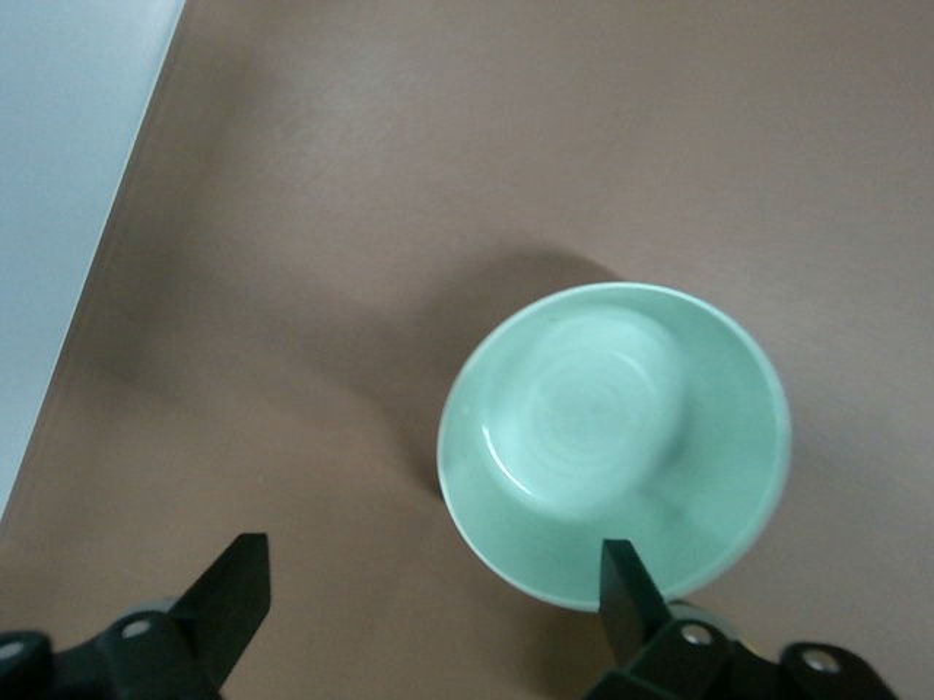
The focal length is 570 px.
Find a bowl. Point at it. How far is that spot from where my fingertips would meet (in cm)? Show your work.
Where the fingertips would meet: pixel (436, 570), depth ≈ 16.4 cm
Bowl: pixel (613, 438), depth ≈ 22.6 cm
Forward = object depth - fingertip depth = 22.6 - 16.4 = 6.2 cm
Right of the fingertips ≈ 6.7 cm
Down from the fingertips ≈ -3.0 cm
Straight-line distance = √(forward² + right² + down²) = √(6.2² + 6.7² + (-3.0)²) = 9.6 cm
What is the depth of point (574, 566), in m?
0.21
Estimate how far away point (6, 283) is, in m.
0.22
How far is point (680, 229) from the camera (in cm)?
21.2
